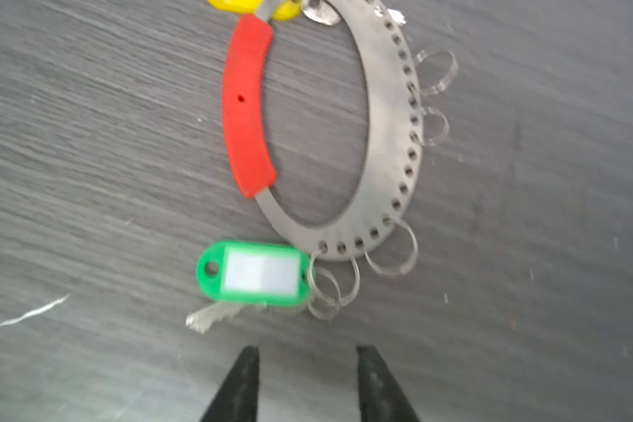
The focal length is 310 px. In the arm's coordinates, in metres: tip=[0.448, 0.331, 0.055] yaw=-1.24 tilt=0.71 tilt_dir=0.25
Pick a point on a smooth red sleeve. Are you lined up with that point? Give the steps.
Smooth red sleeve: at (249, 103)
Going straight down, the gripper lands at: (301, 333)
Error right in the picture: about -0.024 m
Error up in the picture: about 0.092 m
Picture right, in the arm's axes = (cos(yaw), sin(yaw)) = (cos(-1.24), sin(-1.24)) = (0.325, -0.946)
Picture up, in the arm's axes = (-sin(yaw), cos(yaw)) = (0.946, 0.325)
Move = error right * picture right + error up * picture up = -0.024 * (0.325, -0.946) + 0.092 * (0.946, 0.325) = (0.079, 0.053) m
Goal = tip + move = (0.448, 0.331) + (0.079, 0.053) = (0.527, 0.384) m
Distance to move = sqrt(0.079^2 + 0.053^2) = 0.095 m
Lined up (within 0.02 m)? 0.095 >= 0.02, so no
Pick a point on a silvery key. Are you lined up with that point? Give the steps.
Silvery key: at (213, 315)
Going straight down, the gripper lands at: (301, 333)
Error right in the picture: about -0.036 m
Error up in the picture: about 0.007 m
Picture right, in the arm's axes = (cos(yaw), sin(yaw)) = (cos(-1.24), sin(-1.24)) = (0.325, -0.946)
Picture up, in the arm's axes = (-sin(yaw), cos(yaw)) = (0.946, 0.325)
Move = error right * picture right + error up * picture up = -0.036 * (0.325, -0.946) + 0.007 * (0.946, 0.325) = (-0.005, 0.036) m
Goal = tip + move = (0.448, 0.331) + (-0.005, 0.036) = (0.443, 0.367) m
Distance to move = sqrt((-0.005)^2 + 0.036^2) = 0.036 m
Lined up (within 0.02 m)? 0.036 >= 0.02, so no
